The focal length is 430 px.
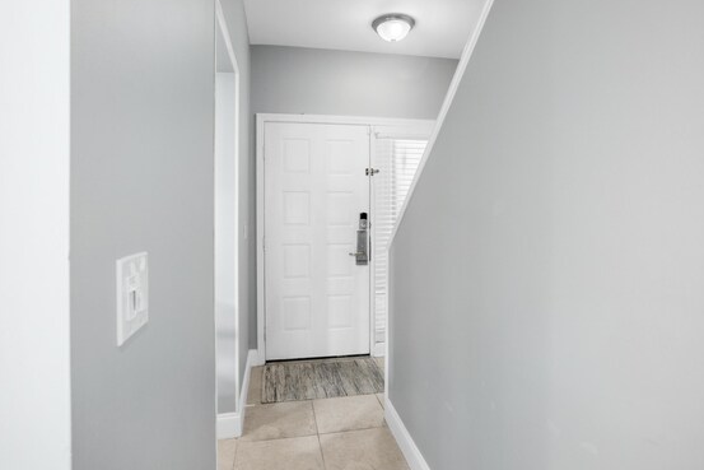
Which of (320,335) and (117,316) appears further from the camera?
(320,335)

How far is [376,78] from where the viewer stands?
3.62m

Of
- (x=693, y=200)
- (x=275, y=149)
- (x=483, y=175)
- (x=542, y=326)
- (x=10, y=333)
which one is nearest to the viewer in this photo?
(x=10, y=333)

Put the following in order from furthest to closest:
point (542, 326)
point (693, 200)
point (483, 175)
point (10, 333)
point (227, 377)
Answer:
point (227, 377) → point (483, 175) → point (542, 326) → point (693, 200) → point (10, 333)

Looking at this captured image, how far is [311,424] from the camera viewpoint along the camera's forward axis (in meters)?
2.50

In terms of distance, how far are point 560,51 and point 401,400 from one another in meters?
1.84

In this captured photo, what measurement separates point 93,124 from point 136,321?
35 centimetres

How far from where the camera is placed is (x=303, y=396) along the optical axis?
9.43 ft

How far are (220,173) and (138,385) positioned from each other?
1.74 meters

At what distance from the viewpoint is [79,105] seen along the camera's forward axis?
513 mm

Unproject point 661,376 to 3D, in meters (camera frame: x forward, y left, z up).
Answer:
(0.72, -0.52, -0.23)

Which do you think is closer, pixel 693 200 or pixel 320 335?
pixel 693 200

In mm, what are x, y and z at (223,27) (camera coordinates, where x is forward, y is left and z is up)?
(1783, 543, 877)

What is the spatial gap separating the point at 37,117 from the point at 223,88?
6.66ft

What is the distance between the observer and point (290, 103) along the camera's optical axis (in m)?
3.48

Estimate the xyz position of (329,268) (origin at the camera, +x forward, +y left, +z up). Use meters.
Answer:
(3.59, 0.19, -0.27)

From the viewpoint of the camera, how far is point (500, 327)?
125 centimetres

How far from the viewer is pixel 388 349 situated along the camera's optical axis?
2473mm

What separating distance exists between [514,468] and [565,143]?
0.87 metres

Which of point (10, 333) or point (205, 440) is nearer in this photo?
point (10, 333)

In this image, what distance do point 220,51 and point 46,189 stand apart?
174cm

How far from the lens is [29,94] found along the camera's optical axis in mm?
467

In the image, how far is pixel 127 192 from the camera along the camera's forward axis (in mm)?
703
